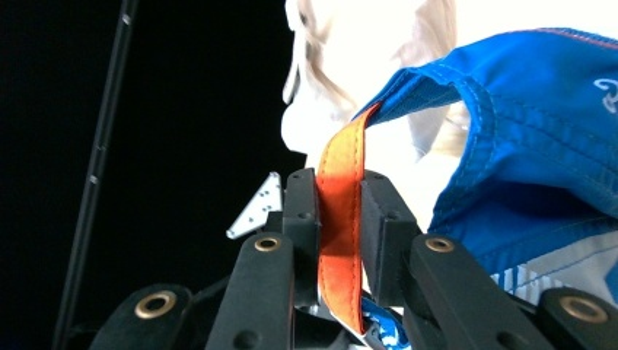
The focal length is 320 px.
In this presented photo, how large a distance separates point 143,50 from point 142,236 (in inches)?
25.82

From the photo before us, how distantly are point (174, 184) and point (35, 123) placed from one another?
0.44 metres

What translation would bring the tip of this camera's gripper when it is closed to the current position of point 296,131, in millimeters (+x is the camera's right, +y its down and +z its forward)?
(-19, -44, 164)

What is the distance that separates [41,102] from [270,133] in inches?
29.86

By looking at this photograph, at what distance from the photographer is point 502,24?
36.7cm

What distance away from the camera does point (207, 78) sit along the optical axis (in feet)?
3.92

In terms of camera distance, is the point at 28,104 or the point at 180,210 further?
the point at 180,210

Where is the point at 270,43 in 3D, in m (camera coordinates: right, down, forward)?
(-0.157, -0.542, 1.302)

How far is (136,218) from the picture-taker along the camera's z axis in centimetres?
112.8

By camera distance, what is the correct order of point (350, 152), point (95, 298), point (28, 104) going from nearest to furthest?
point (350, 152) → point (28, 104) → point (95, 298)

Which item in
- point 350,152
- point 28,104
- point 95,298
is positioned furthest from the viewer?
point 95,298

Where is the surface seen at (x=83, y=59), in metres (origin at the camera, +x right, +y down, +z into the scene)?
(-0.713, -0.367, 0.997)

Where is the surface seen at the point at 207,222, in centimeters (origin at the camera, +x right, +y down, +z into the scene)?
(-39.9, 18.9, 125.3)

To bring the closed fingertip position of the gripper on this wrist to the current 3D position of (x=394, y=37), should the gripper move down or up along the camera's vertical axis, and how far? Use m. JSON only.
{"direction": "up", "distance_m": 0.109}

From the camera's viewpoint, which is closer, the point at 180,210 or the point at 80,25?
the point at 80,25

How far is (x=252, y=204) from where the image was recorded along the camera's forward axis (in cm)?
37.7

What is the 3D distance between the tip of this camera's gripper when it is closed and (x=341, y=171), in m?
0.009

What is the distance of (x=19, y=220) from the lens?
3.185ft

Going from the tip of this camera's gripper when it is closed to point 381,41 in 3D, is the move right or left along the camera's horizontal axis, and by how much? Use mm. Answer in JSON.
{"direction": "right", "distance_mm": 46}

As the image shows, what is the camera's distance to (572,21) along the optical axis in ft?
1.01

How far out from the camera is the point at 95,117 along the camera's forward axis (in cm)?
103.3

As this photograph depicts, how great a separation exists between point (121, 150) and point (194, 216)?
0.35 meters

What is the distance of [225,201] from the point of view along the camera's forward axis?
4.188 feet

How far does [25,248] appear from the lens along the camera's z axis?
985 mm

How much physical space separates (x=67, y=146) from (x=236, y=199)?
0.59m

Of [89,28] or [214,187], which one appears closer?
[89,28]

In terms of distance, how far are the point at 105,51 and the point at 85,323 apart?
91.9cm
